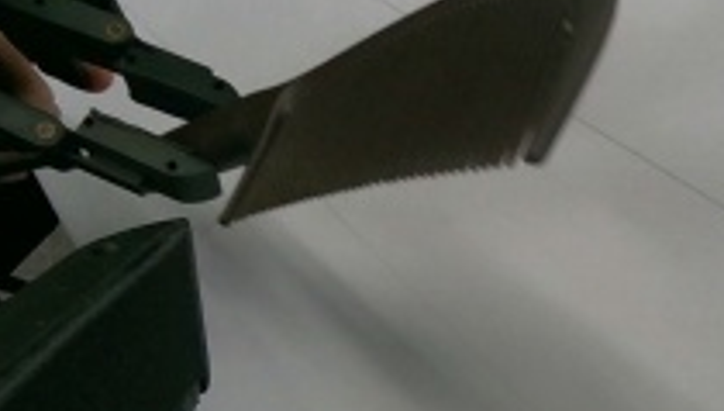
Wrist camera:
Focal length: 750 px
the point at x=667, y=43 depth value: 10.8 inches.
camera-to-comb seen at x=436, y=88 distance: 5.4 inches.
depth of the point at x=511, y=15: 5.1 inches.
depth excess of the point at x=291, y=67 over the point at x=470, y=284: 4.9 inches.
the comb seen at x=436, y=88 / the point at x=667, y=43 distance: 7.0 inches.
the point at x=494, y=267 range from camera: 10.7 inches.
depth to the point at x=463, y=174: 11.8 inches.
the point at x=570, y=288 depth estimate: 9.8 inches.
